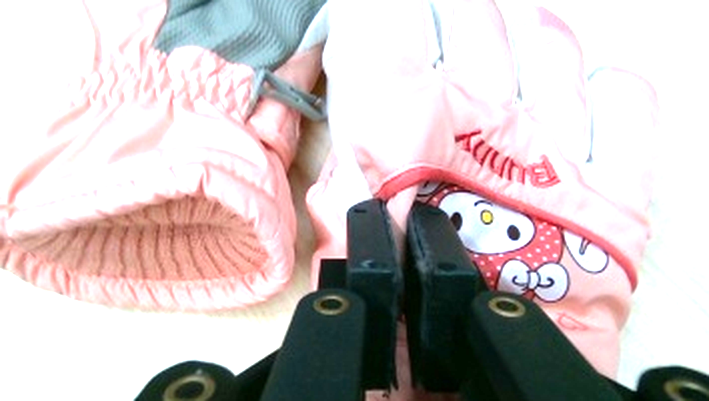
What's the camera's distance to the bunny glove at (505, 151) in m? 0.111 m
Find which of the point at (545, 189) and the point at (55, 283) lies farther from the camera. the point at (55, 283)
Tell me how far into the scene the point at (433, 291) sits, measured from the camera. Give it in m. 0.073 m
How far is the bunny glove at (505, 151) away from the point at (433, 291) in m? 0.053 m
